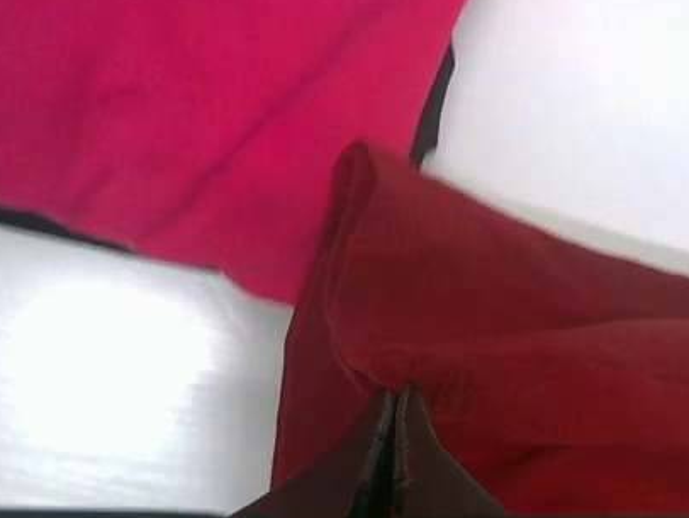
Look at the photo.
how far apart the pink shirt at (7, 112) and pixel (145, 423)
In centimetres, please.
Looks like 11.1 cm.
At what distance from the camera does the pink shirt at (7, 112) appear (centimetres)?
That's 21.2 cm.
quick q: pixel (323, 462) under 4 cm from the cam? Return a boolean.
false
